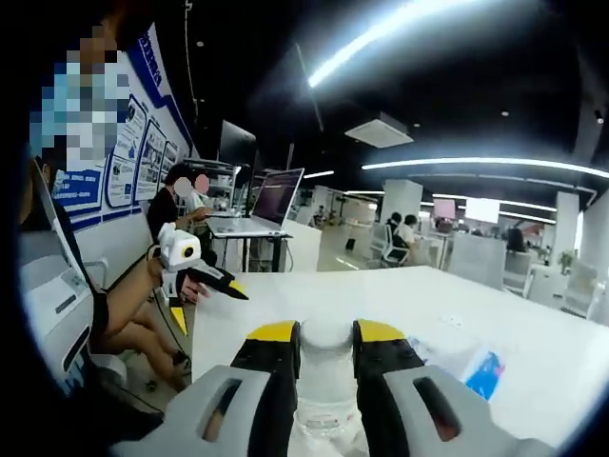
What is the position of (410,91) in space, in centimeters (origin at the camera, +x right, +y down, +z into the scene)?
(113.5, -185.7, 204.8)

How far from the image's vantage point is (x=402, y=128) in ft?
9.556

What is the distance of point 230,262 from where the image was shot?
67.23 inches

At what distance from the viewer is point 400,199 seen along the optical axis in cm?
482.8

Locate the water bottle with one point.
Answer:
[325,400]

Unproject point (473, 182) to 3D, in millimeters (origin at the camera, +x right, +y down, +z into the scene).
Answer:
(3779, -1249, 4045)

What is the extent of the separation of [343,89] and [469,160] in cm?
287.8

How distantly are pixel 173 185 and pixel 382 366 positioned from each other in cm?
188.8

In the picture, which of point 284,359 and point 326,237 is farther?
point 326,237

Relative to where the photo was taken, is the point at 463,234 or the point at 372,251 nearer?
the point at 463,234

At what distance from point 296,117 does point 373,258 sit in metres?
3.231

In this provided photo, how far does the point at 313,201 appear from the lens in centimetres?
536.2

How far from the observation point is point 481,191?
3891 millimetres

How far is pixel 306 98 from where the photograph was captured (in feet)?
1.806

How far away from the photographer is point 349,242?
15.663ft

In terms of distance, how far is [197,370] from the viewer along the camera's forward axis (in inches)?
7.77

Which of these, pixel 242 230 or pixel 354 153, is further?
pixel 354 153

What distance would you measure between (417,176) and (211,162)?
5.238 m
